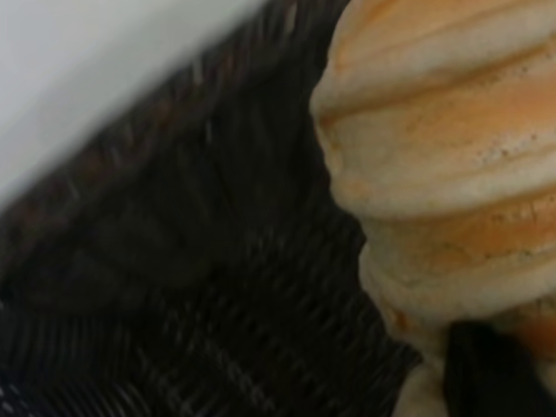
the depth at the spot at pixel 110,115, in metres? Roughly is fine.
0.25 metres
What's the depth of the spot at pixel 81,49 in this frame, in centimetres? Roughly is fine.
26 centimetres
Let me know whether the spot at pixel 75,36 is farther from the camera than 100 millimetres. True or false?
true
